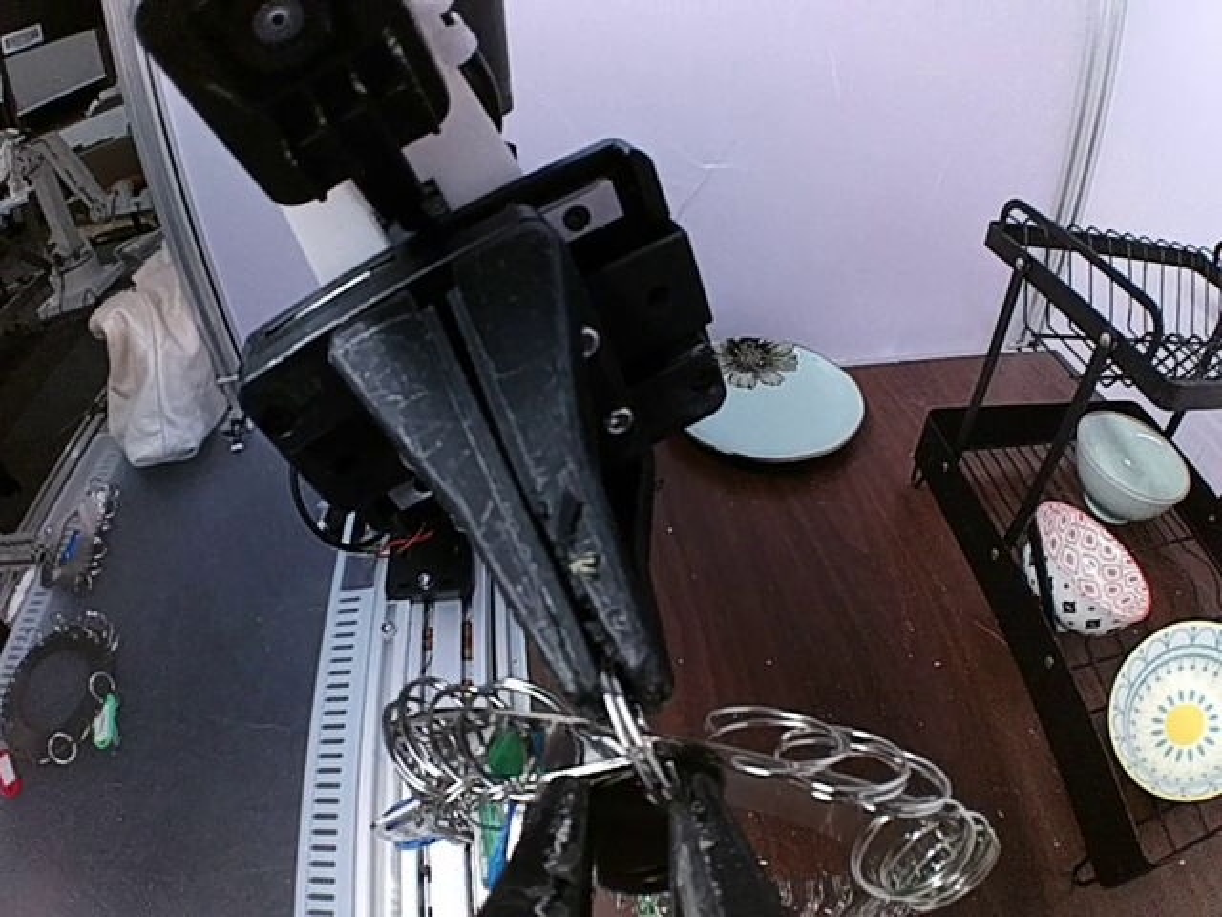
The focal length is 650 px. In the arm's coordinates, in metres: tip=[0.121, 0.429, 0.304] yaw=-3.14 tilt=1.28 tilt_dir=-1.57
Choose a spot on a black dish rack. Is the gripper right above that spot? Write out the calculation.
Black dish rack: pixel (1152, 348)
Where the gripper would land: (630, 801)
Offset right in the picture ≈ 0.275 m
Offset up in the picture ≈ 0.194 m
Picture right, in the arm's axes = (cos(yaw), sin(yaw)) = (cos(-3.14), sin(-3.14)) = (-1.000, -0.002)
Picture up, in the arm's axes = (-sin(yaw), cos(yaw)) = (0.002, -1.000)
Move = offset right · picture right + offset up · picture up = 0.275 · (-1.000, -0.002) + 0.194 · (0.002, -1.000) = (-0.275, -0.195) m
New position = tip + move = (0.121, 0.429) + (-0.275, -0.195) = (-0.154, 0.234) m
Distance to move = √((-0.275)² + (-0.195)²) = 0.337 m
Lined up (within 0.02 m)? 0.337 ≥ 0.02, so no
